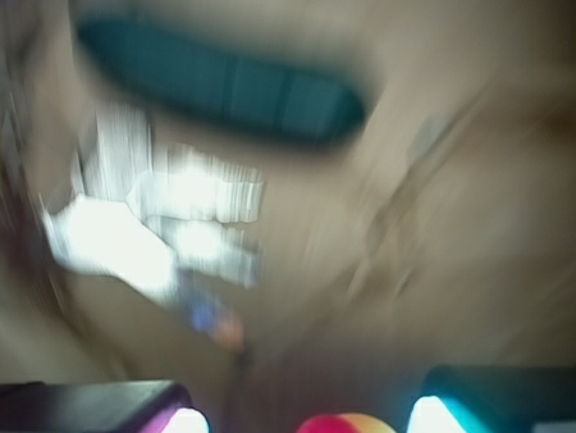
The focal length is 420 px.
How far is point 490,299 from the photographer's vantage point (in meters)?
0.117

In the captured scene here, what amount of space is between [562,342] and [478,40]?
8.8cm

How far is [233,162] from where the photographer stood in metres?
0.117

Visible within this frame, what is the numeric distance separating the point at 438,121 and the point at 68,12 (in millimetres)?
104

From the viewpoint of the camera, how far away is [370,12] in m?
0.117

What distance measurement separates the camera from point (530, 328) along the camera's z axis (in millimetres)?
115

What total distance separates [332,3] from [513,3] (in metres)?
0.050

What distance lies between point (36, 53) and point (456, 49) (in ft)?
0.371

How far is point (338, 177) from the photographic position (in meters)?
0.119

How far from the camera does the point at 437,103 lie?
0.118m

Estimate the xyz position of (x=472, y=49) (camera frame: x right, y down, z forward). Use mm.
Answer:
(51, -46, 117)

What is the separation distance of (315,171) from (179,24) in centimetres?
5.2

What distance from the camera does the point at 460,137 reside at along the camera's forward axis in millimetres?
117

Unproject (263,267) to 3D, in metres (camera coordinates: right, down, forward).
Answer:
(-0.007, 0.014, 0.119)

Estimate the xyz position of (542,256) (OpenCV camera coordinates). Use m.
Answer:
(0.072, 0.011, 0.116)

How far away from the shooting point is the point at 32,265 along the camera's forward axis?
114 millimetres

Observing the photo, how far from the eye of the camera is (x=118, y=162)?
0.375 ft

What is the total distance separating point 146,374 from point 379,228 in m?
0.079
